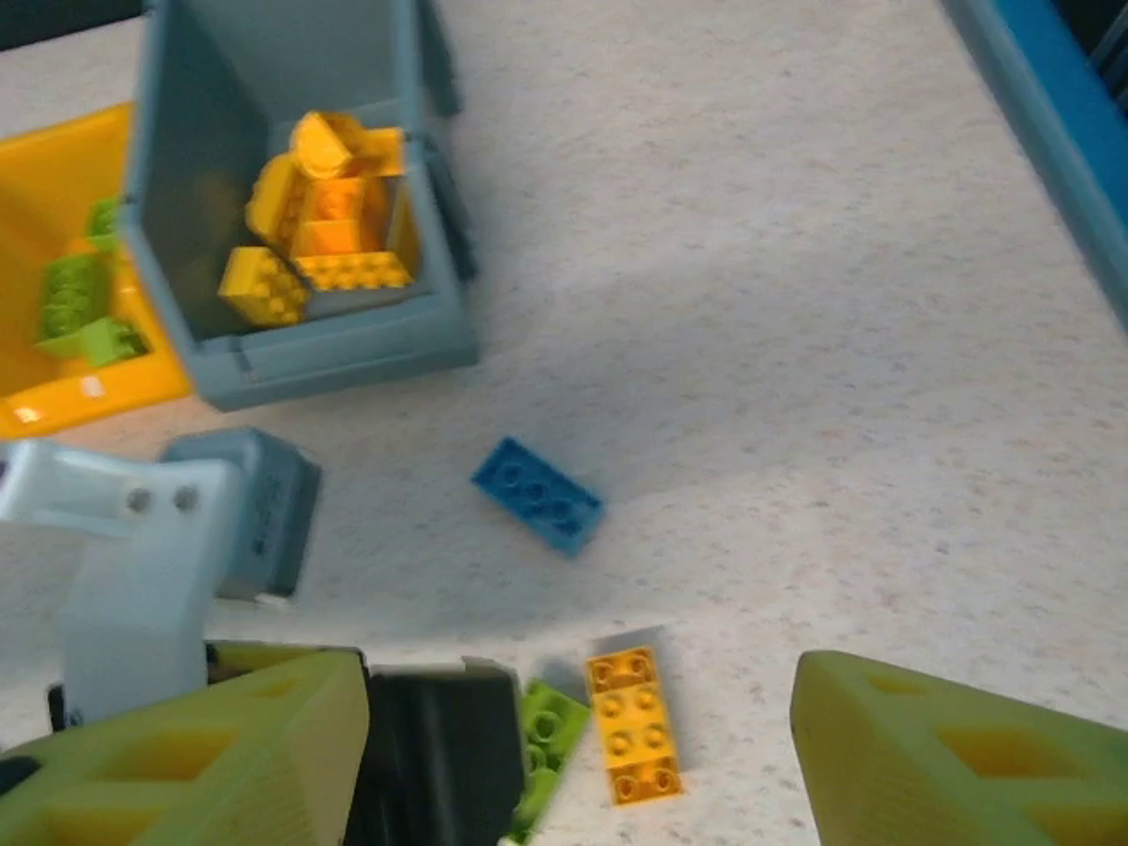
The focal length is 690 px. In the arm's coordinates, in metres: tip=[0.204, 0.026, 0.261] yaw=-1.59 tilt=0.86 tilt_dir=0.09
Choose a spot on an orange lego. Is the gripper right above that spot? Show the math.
Orange lego: pixel (640, 756)
Where the gripper would land: (642, 708)
Gap right in the picture ≈ -0.003 m
Gap up in the picture ≈ -0.020 m
Picture right, in the arm's axes = (cos(yaw), sin(yaw)) = (cos(-1.59), sin(-1.59)) = (-0.019, -1.000)
Picture up, in the arm's axes = (-sin(yaw), cos(yaw)) = (1.000, -0.019)
Move = gap right * picture right + gap up * picture up = -0.003 * (-0.019, -1.000) + (-0.020) * (1.000, -0.019) = (-0.020, 0.003) m
Target = tip + move = (0.204, 0.026) + (-0.020, 0.003) = (0.184, 0.029) m
Length of the move = sqrt((-0.020)^2 + 0.003^2) = 0.02022 m
Lined up (within 0.02 m)? 0.02022 >= 0.02, so no
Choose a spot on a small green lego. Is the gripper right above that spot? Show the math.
Small green lego: pixel (111, 342)
Where the gripper would land: (642, 708)
Gap right in the picture ≈ -0.303 m
Gap up in the picture ≈ 0.202 m
Picture right, in the arm's axes = (cos(yaw), sin(yaw)) = (cos(-1.59), sin(-1.59)) = (-0.019, -1.000)
Picture up, in the arm's axes = (-sin(yaw), cos(yaw)) = (1.000, -0.019)
Move = gap right * picture right + gap up * picture up = -0.303 * (-0.019, -1.000) + 0.202 * (1.000, -0.019) = (0.208, 0.299) m
Target = tip + move = (0.204, 0.026) + (0.208, 0.299) = (0.412, 0.325) m
Length of the move = sqrt(0.208^2 + 0.299^2) = 0.364 m
Lined up (within 0.02 m)? 0.364 >= 0.02, so no
